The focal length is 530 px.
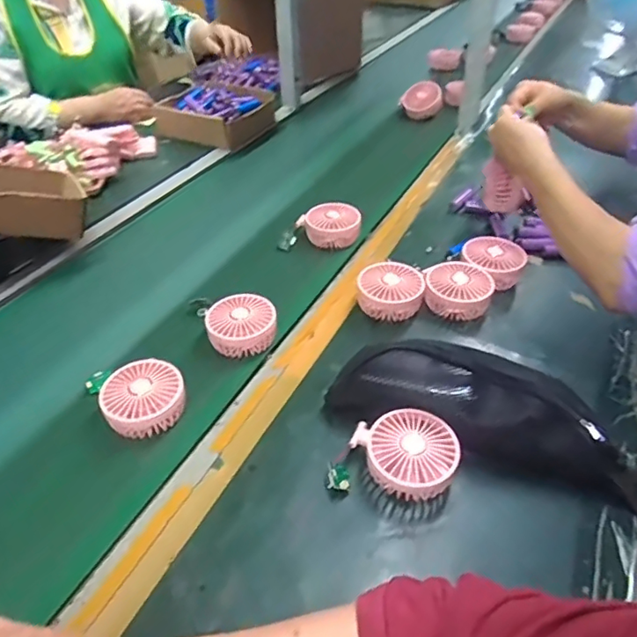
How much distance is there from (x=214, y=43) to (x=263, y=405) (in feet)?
3.324

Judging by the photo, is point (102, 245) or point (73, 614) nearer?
point (73, 614)

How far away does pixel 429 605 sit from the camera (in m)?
0.372

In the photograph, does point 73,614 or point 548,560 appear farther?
point 548,560

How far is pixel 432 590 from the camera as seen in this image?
388 mm

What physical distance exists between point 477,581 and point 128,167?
3.327 ft

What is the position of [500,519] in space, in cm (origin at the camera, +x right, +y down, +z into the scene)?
(17.5, 19.3, 51.1)

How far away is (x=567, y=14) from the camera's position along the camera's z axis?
235.7cm

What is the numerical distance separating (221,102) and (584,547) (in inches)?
44.58

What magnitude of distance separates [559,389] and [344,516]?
262 mm

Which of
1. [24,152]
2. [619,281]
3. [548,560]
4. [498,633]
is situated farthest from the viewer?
[24,152]

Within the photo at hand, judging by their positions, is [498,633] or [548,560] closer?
[498,633]

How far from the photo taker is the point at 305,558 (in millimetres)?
471

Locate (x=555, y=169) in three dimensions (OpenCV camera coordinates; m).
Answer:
(0.297, -0.187, 0.667)

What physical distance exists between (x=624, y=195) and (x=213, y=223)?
745 mm

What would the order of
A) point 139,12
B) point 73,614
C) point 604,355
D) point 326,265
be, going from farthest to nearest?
point 139,12 → point 326,265 → point 604,355 → point 73,614

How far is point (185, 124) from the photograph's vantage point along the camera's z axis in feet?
3.909

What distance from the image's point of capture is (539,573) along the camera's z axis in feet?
1.560

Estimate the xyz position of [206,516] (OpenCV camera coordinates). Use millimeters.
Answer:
(-106, 188, 504)

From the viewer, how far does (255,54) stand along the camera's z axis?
166.0cm

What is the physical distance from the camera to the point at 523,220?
2.862ft

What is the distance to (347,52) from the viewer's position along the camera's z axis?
155.9cm

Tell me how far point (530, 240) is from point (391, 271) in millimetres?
258
